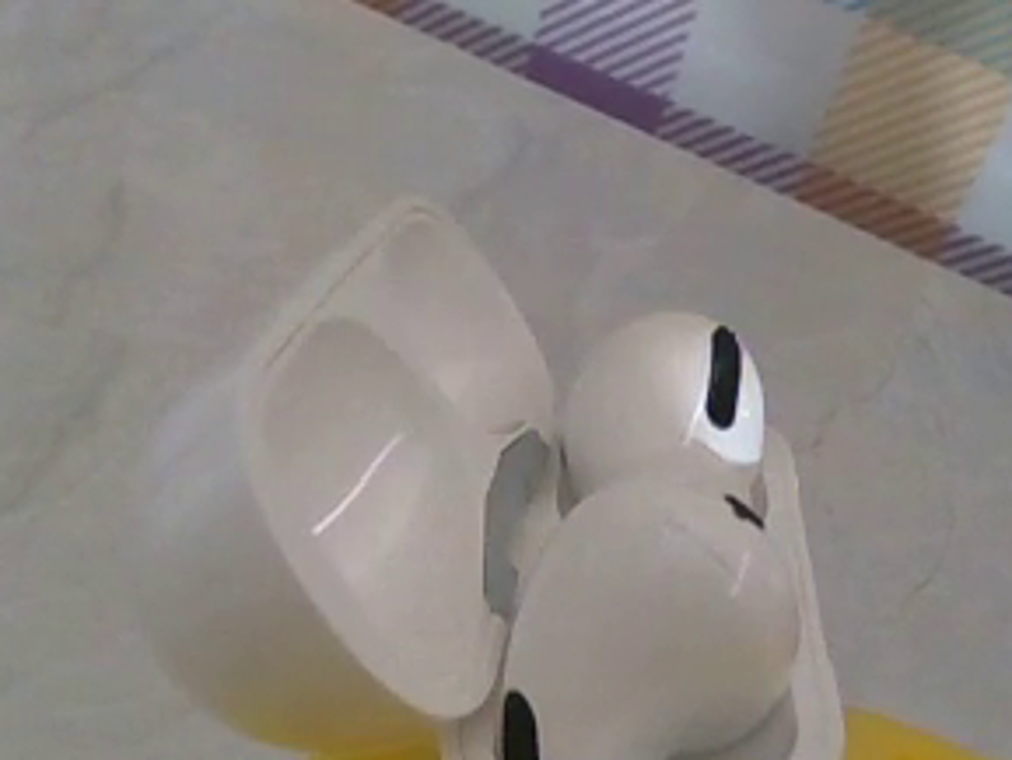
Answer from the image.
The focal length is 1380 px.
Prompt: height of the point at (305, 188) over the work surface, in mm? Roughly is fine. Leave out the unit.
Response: 0

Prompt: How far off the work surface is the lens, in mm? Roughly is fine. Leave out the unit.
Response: 304

